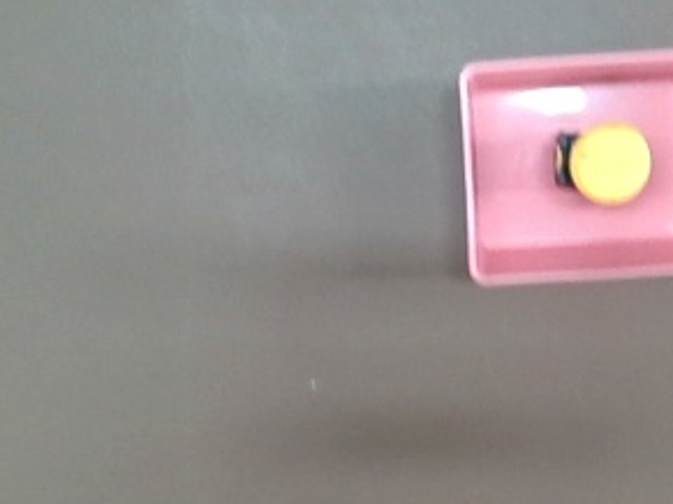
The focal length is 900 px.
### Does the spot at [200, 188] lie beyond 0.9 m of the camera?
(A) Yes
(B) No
B

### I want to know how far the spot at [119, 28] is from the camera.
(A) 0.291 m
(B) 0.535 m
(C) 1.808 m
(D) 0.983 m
B

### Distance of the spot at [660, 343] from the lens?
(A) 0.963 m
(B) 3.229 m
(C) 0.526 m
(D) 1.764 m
C

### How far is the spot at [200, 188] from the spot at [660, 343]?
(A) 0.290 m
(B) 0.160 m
A

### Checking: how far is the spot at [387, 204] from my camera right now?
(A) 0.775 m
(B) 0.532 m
B

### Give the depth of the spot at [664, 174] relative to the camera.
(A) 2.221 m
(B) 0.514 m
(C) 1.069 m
B

